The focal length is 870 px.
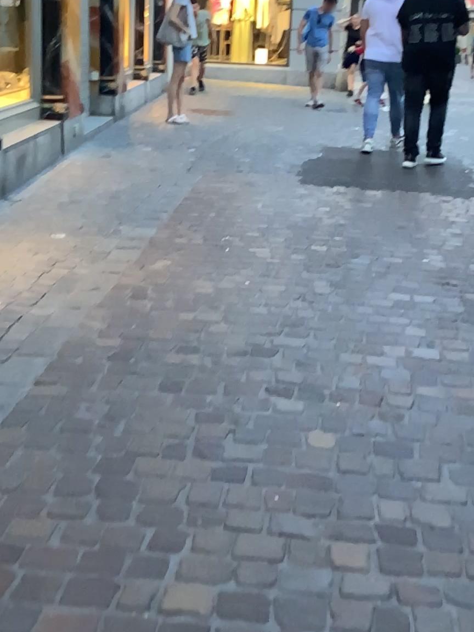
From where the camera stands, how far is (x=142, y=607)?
1924 mm

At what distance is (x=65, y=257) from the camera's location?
14.9 ft

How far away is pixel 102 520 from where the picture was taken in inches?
88.3

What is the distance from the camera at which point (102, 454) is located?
257 centimetres

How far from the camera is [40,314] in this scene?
3.70m

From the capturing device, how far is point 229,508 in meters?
2.30

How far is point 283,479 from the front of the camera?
2.45 meters

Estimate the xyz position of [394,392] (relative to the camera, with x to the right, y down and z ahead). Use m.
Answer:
(0.54, 0.26, 3.03)

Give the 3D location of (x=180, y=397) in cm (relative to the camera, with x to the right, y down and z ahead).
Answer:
(-19, 27, 296)

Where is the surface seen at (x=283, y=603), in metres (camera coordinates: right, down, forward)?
(0.10, 0.62, 1.95)

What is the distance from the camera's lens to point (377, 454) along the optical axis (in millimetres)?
2607

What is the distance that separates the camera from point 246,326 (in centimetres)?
361
